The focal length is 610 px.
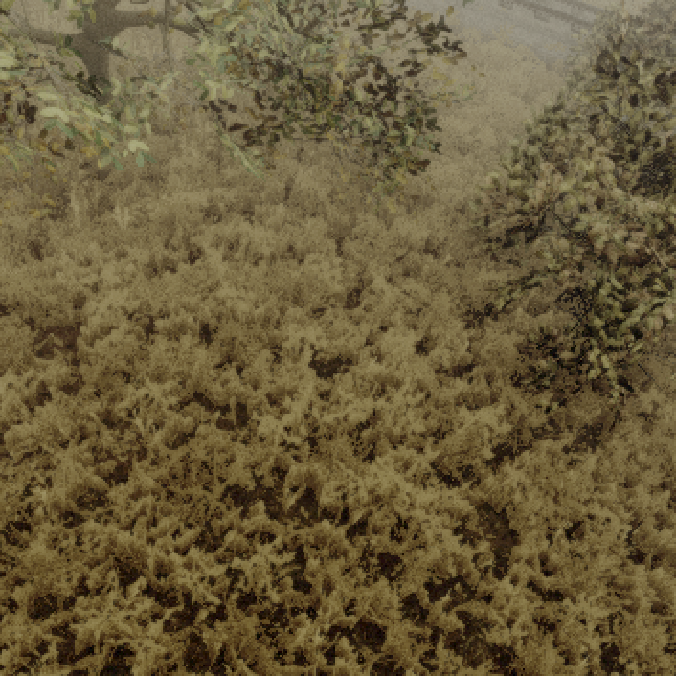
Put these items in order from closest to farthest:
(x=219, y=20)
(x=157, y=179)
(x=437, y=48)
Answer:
(x=219, y=20) → (x=437, y=48) → (x=157, y=179)

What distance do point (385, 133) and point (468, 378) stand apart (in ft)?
9.99

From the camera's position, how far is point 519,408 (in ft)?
21.5

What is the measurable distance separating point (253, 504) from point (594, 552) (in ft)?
11.3

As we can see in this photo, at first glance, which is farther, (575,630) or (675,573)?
(675,573)

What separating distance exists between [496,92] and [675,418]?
25.1ft

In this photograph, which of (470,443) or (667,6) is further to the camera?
(667,6)

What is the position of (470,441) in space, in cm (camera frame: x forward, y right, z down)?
(653, 145, 111)

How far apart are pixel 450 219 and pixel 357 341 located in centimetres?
287

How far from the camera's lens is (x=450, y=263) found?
8789 millimetres

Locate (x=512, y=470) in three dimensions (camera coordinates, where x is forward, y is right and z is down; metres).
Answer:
(6.19, 1.81, 1.35)

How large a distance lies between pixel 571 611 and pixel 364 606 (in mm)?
1878

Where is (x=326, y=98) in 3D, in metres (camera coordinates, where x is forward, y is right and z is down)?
(5.05, -0.08, -1.98)

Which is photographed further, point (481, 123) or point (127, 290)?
point (481, 123)

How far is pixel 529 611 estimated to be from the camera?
5242 millimetres

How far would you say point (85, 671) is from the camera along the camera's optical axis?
4.78 metres

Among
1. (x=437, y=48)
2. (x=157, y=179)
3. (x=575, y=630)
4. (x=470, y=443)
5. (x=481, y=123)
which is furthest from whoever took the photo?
(x=481, y=123)

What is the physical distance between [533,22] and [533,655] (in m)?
15.0

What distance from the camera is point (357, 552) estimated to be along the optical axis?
5.38 m

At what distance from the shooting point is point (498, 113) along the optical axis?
37.9 feet

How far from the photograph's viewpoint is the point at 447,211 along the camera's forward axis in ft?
29.6

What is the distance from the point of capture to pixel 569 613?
5.37m

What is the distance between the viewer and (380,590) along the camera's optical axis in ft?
17.5
